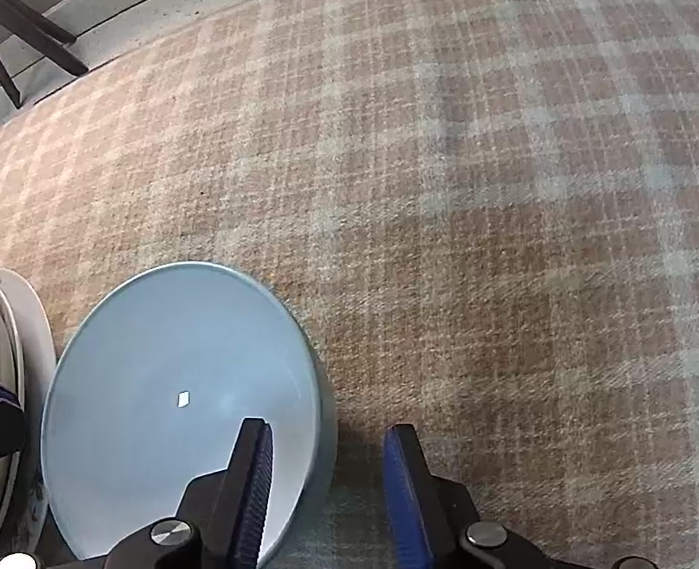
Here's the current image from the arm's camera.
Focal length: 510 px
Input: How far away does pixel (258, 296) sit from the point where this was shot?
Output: 150 millimetres
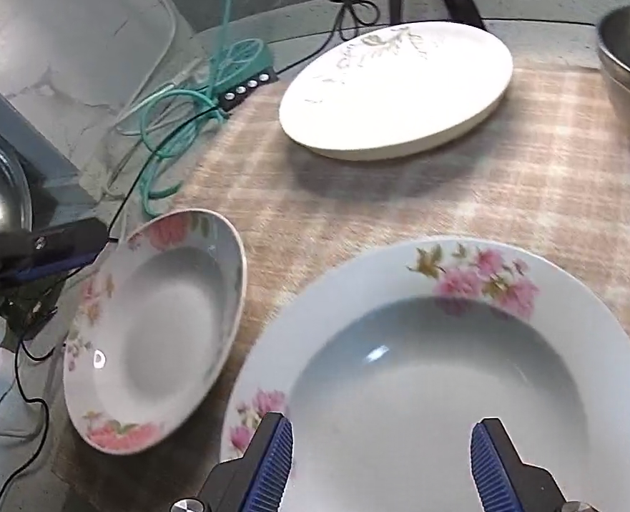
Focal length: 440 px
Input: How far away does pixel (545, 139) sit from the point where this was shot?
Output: 260 millimetres
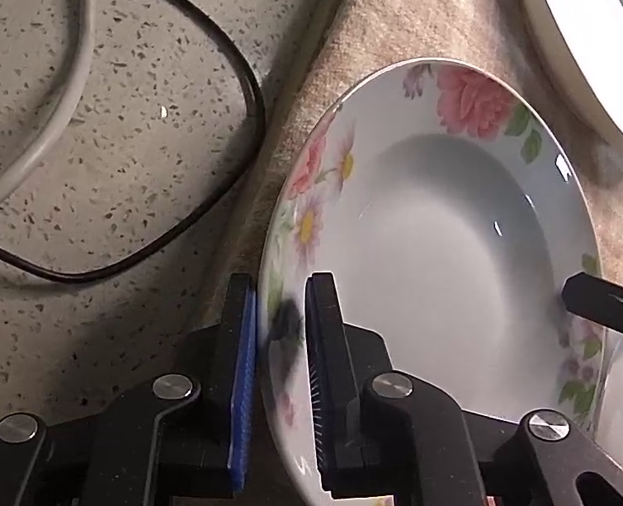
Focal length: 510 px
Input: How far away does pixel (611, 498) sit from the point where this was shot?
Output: 61 millimetres
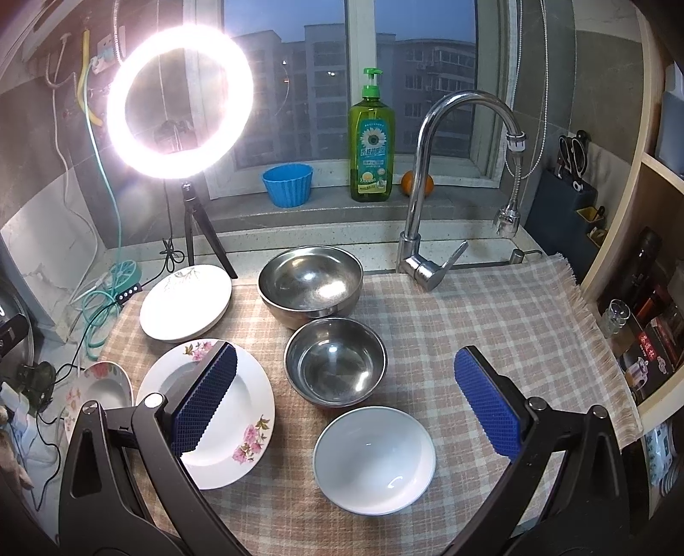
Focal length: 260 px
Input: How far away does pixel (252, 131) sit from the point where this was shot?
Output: 536 millimetres
